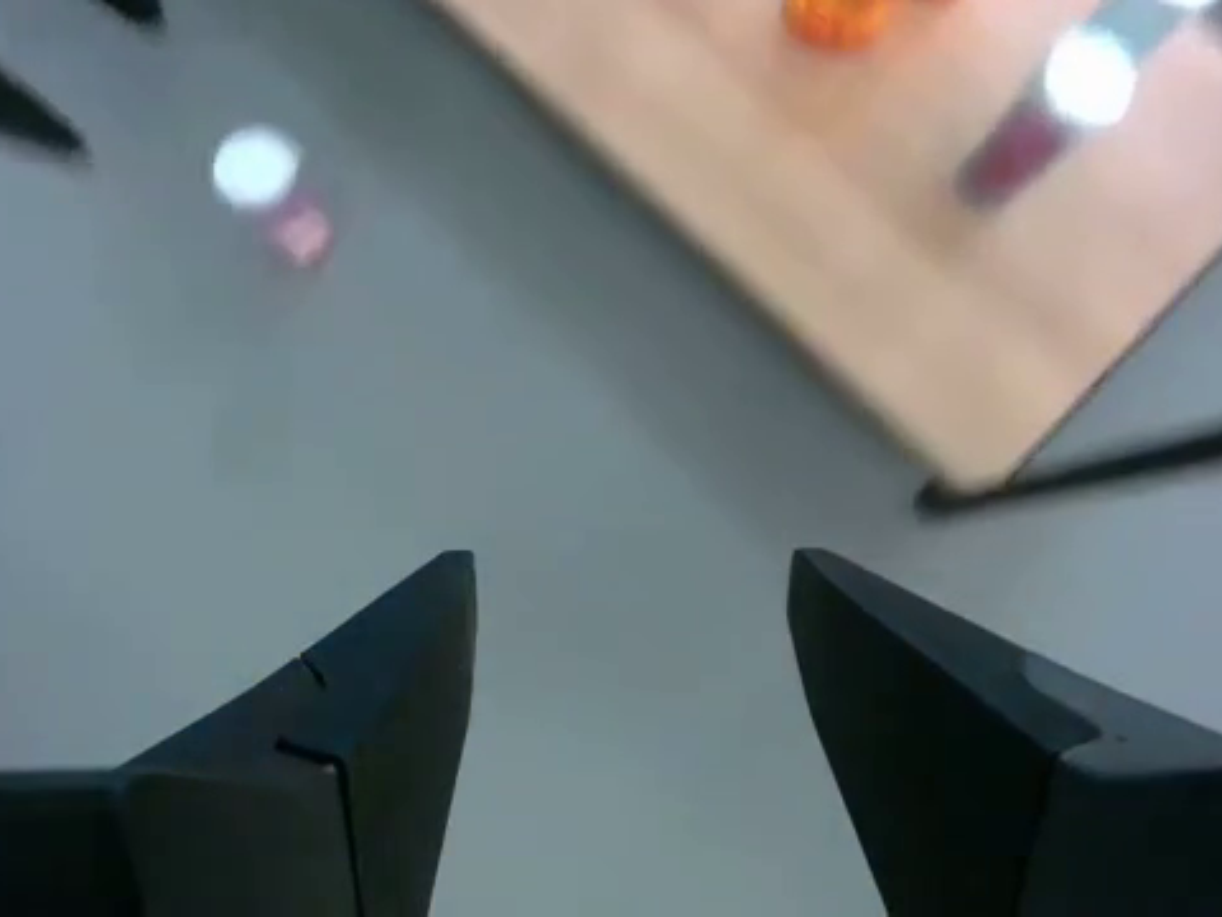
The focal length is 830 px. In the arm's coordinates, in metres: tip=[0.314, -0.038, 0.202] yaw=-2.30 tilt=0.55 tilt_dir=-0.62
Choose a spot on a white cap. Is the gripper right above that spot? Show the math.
White cap: pixel (258, 154)
Spot straight below the gripper: (632, 612)
Offset right in the image ≈ -0.128 m
Offset up in the image ≈ 0.152 m
Image right, in the arm's axes = (cos(yaw), sin(yaw)) = (cos(-2.30), sin(-2.30)) = (-0.666, -0.746)
Image up, in the arm's axes = (-sin(yaw), cos(yaw)) = (0.746, -0.666)
Move = offset right × image right + offset up × image up = -0.128 × (-0.666, -0.746) + 0.152 × (0.746, -0.666) = (0.199, -0.006) m
Goal = tip + move = (0.314, -0.038) + (0.199, -0.006) = (0.513, -0.044) m
Distance to move = √(0.199² + (-0.006)²) = 0.199 m
Lined up (within 0.02 m)? 0.199 ≥ 0.02, so no
